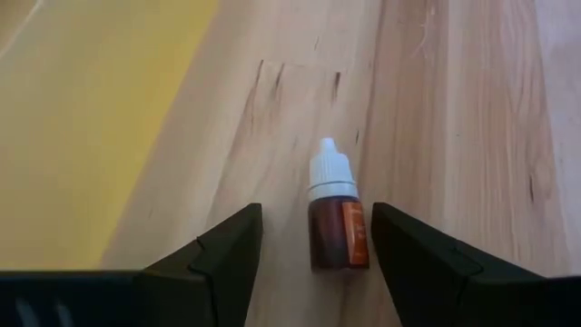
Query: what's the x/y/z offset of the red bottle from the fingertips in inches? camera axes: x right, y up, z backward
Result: (0.2, -0.2, 0.5)
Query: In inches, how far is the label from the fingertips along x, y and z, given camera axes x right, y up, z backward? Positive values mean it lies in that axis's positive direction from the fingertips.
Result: (0.4, 0.0, 0.4)
